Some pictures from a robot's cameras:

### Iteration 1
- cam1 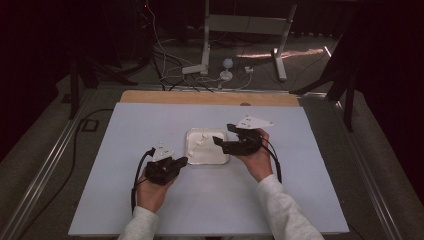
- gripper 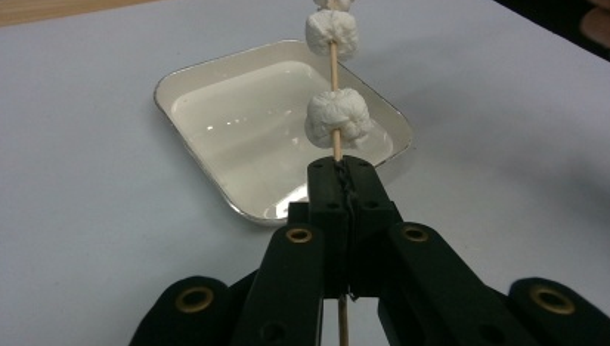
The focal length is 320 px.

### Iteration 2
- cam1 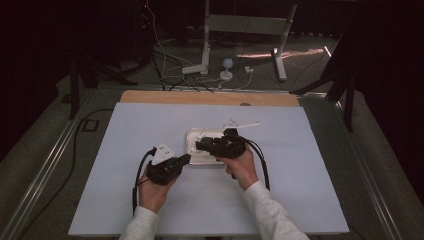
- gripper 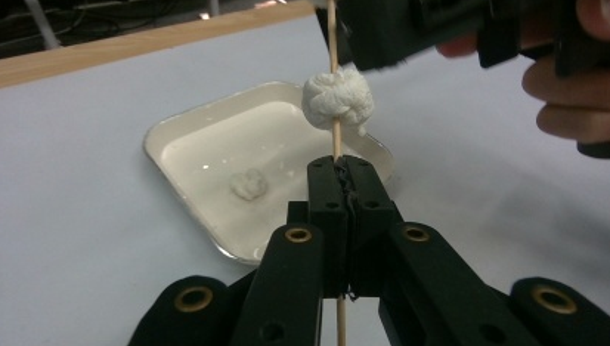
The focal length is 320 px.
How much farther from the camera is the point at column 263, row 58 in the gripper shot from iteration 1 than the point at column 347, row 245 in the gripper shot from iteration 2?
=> 19.5 centimetres.
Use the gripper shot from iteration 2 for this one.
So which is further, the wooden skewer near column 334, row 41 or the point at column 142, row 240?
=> The point at column 142, row 240.
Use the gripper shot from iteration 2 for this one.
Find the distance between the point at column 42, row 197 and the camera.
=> 21.3 centimetres.
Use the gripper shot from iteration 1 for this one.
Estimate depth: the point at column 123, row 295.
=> 15.9 centimetres.
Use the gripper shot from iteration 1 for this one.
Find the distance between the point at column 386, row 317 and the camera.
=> 7.6 centimetres.
